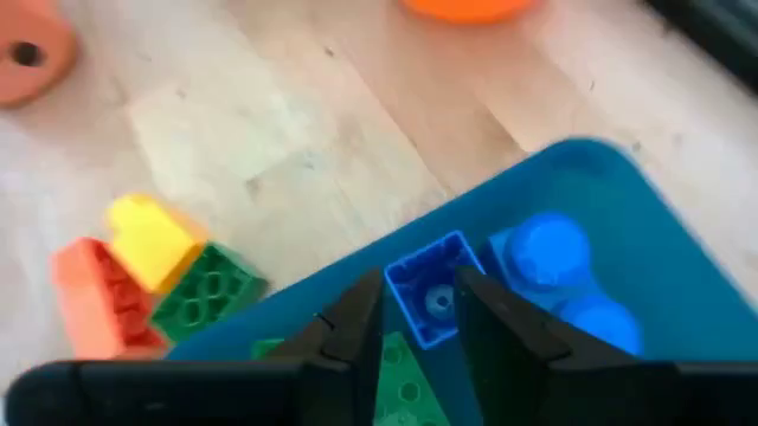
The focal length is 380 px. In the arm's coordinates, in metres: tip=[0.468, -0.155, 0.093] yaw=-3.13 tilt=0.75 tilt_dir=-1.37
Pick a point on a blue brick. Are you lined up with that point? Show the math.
Blue brick: pixel (419, 276)
Going straight down, the gripper lands at: (424, 298)
Offset right in the image ≈ -0.002 m
Offset up in the image ≈ 0.008 m
Image right, in the arm's axes = (cos(yaw), sin(yaw)) = (cos(-3.13), sin(-3.13)) = (-1.000, -0.012)
Image up, in the arm's axes = (-sin(yaw), cos(yaw)) = (0.012, -1.000)
Move = offset right · image right + offset up · image up = -0.002 · (-1.000, -0.012) + 0.008 · (0.012, -1.000) = (0.002, -0.008) m
Goal = tip + move = (0.468, -0.155) + (0.002, -0.008) = (0.470, -0.163) m
Length of the move = √(0.002² + (-0.008)²) = 0.008 m
Lined up (within 0.02 m)? 0.008 < 0.02, so yes
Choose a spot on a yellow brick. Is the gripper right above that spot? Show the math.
Yellow brick: pixel (159, 240)
Going straight down, the gripper lands at: (424, 298)
Offset right in the image ≈ -0.128 m
Offset up in the image ≈ 0.032 m
Image right, in the arm's axes = (cos(yaw), sin(yaw)) = (cos(-3.13), sin(-3.13)) = (-1.000, -0.012)
Image up, in the arm's axes = (-sin(yaw), cos(yaw)) = (0.012, -1.000)
Move = offset right · image right + offset up · image up = -0.128 · (-1.000, -0.012) + 0.032 · (0.012, -1.000) = (0.128, -0.030) m
Goal = tip + move = (0.468, -0.155) + (0.128, -0.030) = (0.596, -0.185) m
Length of the move = √(0.128² + (-0.030)²) = 0.131 m
Lined up (within 0.02 m)? 0.131 ≥ 0.02, so no
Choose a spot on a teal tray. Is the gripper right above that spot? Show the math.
Teal tray: pixel (577, 179)
Going straight down, the gripper lands at: (424, 298)
Offset right in the image ≈ 0.060 m
Offset up in the image ≈ 0.043 m
Image right, in the arm's axes = (cos(yaw), sin(yaw)) = (cos(-3.13), sin(-3.13)) = (-1.000, -0.012)
Image up, in the arm's axes = (-sin(yaw), cos(yaw)) = (0.012, -1.000)
Move = offset right · image right + offset up · image up = 0.060 · (-1.000, -0.012) + 0.043 · (0.012, -1.000) = (-0.059, -0.044) m
Goal = tip + move = (0.468, -0.155) + (-0.059, -0.044) = (0.409, -0.199) m
Length of the move = √((-0.059)² + (-0.044)²) = 0.074 m
Lined up (within 0.02 m)? 0.074 ≥ 0.02, so no
